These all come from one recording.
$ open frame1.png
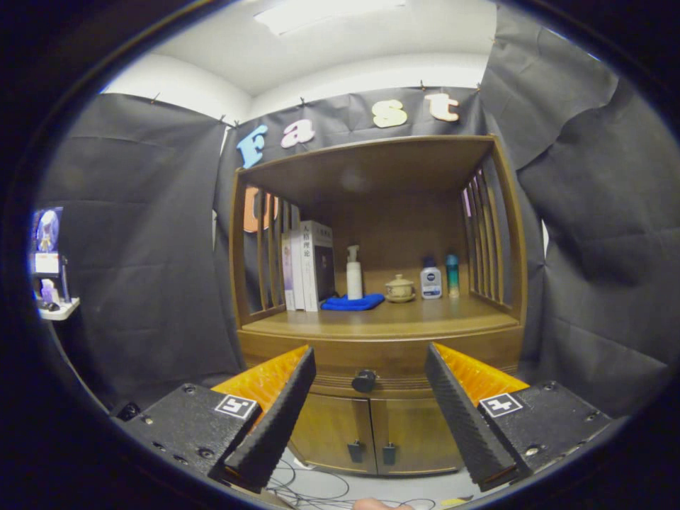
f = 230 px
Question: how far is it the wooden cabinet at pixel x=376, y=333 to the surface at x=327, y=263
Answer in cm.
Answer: 36.2

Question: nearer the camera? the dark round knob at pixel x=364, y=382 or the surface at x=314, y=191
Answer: dark round knob at pixel x=364, y=382

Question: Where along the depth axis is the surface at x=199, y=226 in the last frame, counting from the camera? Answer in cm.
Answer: 116.2

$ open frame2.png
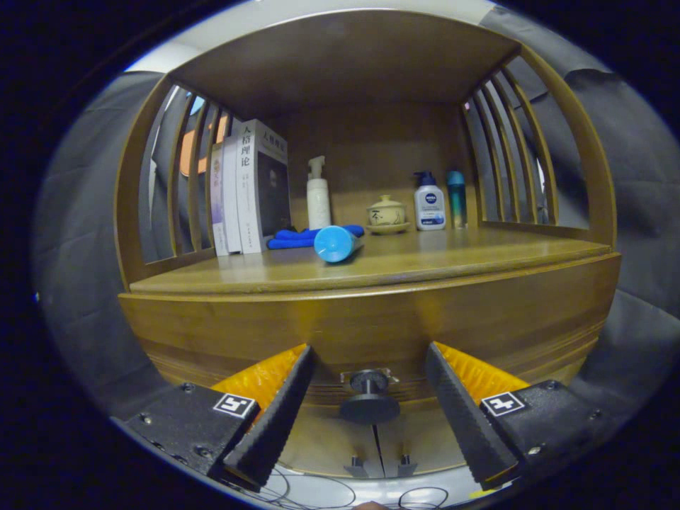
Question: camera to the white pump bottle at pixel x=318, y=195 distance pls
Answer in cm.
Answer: 49.6

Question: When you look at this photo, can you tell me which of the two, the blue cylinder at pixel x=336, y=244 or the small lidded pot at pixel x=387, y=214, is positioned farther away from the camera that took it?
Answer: small lidded pot

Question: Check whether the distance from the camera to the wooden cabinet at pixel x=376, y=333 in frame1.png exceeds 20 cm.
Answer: Yes.

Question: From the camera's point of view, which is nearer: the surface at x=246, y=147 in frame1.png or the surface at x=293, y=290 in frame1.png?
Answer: surface at x=293, y=290 in frame1.png

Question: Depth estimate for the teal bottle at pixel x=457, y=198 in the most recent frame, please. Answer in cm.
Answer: 47.5

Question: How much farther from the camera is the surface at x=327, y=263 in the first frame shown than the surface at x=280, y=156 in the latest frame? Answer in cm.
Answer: 23.0

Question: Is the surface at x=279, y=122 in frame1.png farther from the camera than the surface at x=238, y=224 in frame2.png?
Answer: Yes.

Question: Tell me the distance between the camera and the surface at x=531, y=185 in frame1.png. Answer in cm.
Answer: 70.7

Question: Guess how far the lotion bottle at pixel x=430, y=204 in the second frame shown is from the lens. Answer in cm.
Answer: 47.6

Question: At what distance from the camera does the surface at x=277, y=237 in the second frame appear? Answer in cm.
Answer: 42.5

